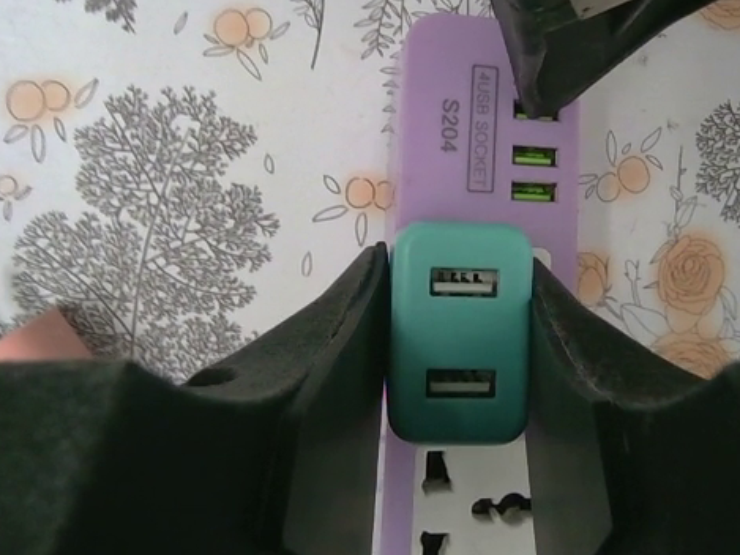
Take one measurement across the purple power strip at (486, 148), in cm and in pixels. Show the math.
True size ≈ 4.8 cm
Opposite edges: (397, 143), (577, 155)
Size in the image = √((577 - 397)² + (155 - 143)²) = 180 px
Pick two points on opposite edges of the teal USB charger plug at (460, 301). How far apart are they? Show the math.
True size ≈ 4.2 cm
Opposite edges: (456, 444), (463, 223)
Size in the image = √((463 - 456)² + (444 - 223)²) = 221 px
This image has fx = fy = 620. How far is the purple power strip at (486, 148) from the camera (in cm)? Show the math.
Depth = focal length × true size / size in the image = 620 × 4.8 / 180 = 16.5 cm
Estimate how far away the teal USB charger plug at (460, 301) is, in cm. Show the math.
Depth = focal length × true size / size in the image = 620 × 4.2 / 221 = 11.8 cm
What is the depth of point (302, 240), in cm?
19.2
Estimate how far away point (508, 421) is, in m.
0.120
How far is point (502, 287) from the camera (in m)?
0.123
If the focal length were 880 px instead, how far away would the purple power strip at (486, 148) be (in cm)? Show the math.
Depth = focal length × true size / size in the image = 880 × 4.8 / 180 = 23.5 cm
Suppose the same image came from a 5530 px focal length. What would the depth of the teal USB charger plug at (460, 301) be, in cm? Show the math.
Depth = focal length × true size / size in the image = 5530 × 4.2 / 221 = 105.1 cm
